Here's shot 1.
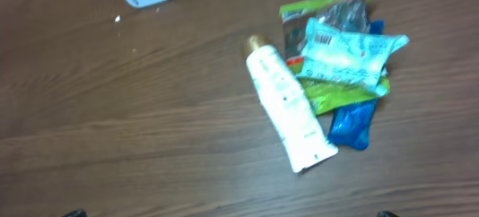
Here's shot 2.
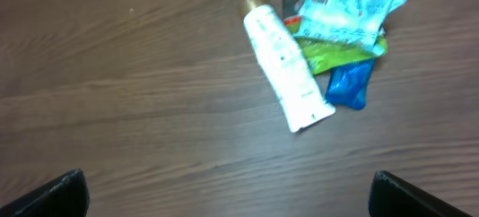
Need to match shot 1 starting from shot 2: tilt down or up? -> up
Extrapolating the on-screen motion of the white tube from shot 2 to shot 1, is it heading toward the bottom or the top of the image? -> the bottom
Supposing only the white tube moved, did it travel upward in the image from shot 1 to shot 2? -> yes
